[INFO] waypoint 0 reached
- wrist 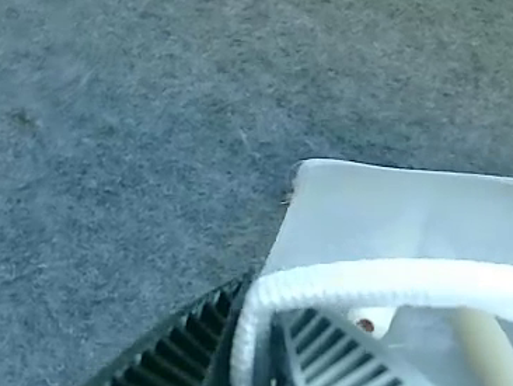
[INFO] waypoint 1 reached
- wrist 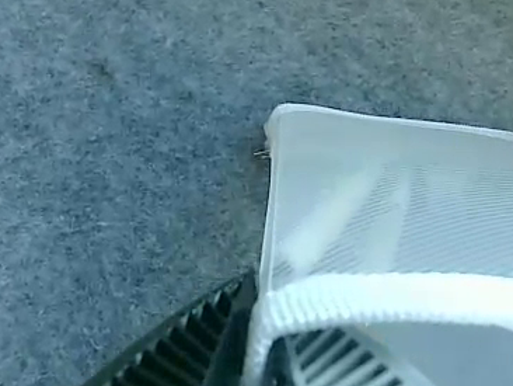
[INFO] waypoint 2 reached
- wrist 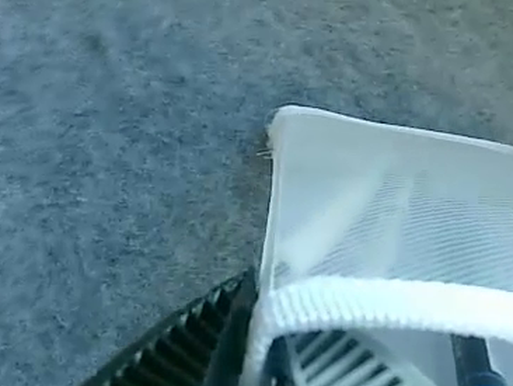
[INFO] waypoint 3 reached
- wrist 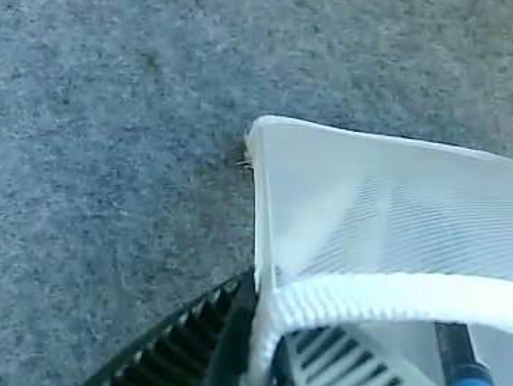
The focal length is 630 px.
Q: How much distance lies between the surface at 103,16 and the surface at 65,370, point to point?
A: Roughly 6.7 inches in a straight line.
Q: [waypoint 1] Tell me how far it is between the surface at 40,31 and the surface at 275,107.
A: Just about 4.8 inches.
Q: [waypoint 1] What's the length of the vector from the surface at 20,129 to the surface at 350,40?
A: It comes to 6.5 inches.
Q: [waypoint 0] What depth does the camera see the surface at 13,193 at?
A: The surface at 13,193 sits about 11.9 inches away.
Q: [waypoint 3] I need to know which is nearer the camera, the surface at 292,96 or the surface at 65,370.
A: The surface at 65,370 is closer.
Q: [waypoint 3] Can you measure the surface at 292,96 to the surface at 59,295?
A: Approximately 5.5 inches.
